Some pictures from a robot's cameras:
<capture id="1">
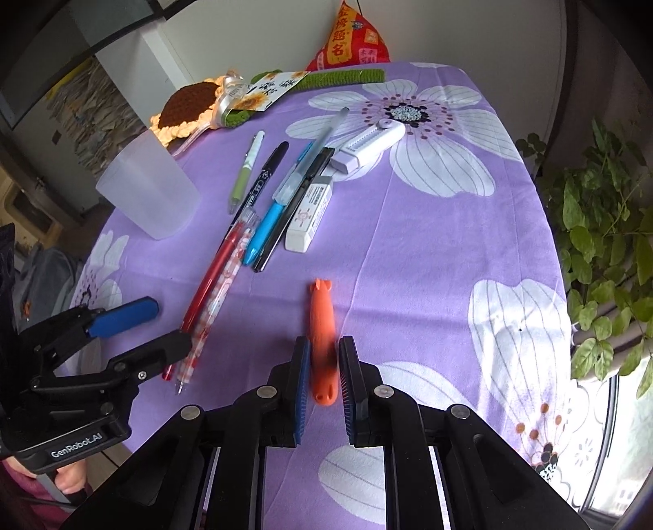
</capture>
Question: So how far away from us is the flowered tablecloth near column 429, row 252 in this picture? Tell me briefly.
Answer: The depth is 142 mm.

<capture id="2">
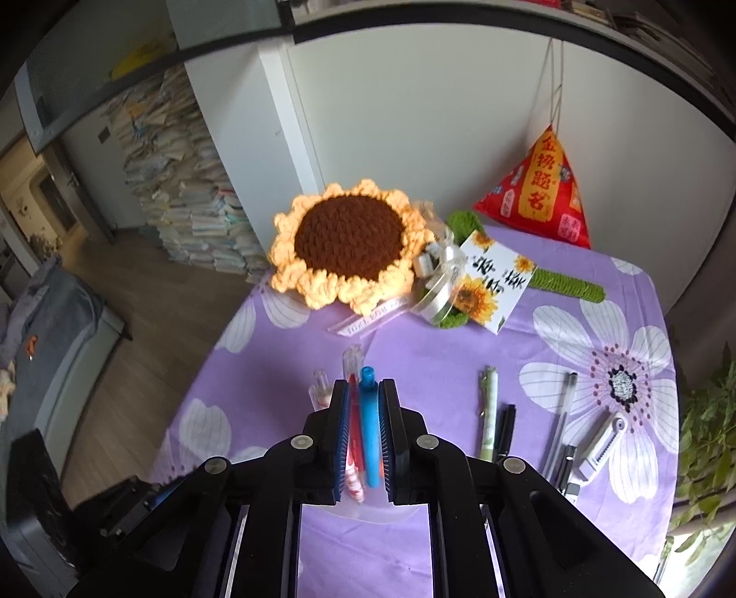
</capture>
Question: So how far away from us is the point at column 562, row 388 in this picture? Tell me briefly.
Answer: The camera is 227 mm from the point at column 562, row 388.

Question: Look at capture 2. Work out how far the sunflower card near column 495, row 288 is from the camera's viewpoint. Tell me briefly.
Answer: I'd estimate 280 mm.

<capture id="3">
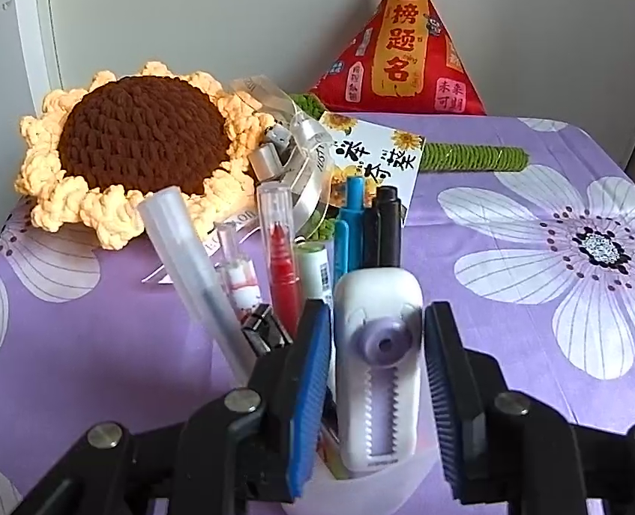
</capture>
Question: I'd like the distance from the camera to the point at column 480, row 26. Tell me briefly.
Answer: Approximately 588 mm.

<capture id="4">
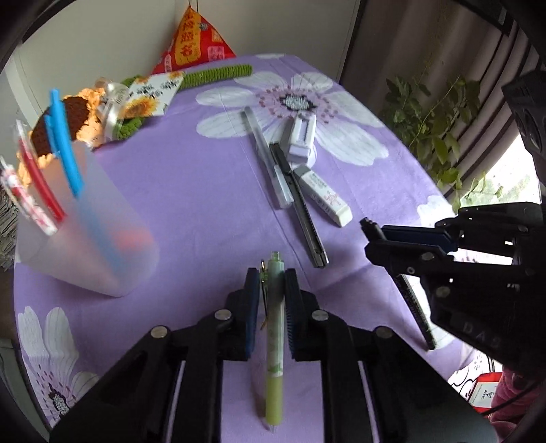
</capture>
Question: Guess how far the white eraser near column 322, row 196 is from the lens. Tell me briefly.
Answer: I'd estimate 170 mm.

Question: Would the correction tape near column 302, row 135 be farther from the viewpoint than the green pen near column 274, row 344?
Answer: yes

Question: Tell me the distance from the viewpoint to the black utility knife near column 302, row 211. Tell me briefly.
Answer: 167 mm or so.

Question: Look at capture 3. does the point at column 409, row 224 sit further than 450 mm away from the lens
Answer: no

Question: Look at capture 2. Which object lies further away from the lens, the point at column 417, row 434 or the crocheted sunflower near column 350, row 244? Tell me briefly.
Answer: The crocheted sunflower near column 350, row 244 is deeper.

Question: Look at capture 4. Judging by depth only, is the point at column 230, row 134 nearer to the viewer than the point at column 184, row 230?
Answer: no

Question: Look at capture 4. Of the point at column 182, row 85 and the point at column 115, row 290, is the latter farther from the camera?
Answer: no

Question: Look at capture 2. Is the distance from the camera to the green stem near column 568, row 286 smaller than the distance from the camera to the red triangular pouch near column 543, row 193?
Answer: yes

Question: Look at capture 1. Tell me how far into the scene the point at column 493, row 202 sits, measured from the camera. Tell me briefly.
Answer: 145 mm from the camera.

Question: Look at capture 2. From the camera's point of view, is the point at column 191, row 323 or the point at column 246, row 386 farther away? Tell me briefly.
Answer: My answer is the point at column 191, row 323.

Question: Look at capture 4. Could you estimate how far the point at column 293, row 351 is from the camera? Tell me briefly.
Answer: I'd say 69 mm.

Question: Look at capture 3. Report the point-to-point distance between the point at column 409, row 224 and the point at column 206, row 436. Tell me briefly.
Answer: About 280 mm.

